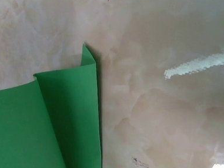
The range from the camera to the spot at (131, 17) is 12 centimeters.
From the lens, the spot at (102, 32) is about 14 centimeters away.
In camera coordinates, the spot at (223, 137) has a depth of 10 centimeters.
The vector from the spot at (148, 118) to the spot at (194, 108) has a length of 3 centimeters.
